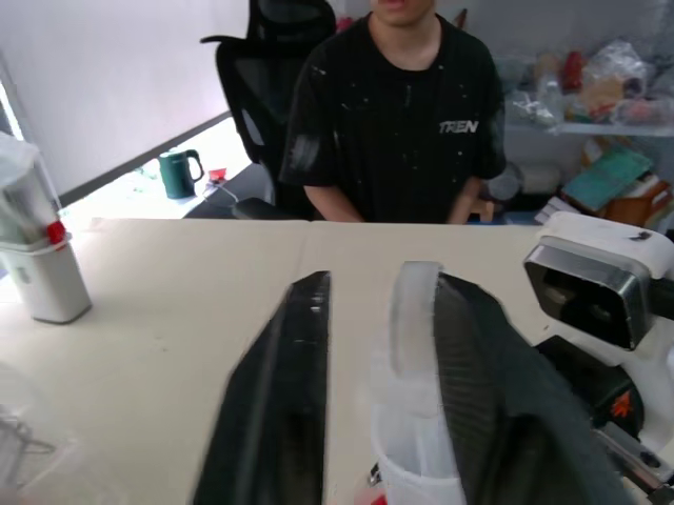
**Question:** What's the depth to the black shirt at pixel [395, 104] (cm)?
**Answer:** 84 cm

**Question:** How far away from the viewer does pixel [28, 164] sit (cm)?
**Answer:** 40 cm

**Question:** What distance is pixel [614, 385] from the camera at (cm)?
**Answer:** 16 cm

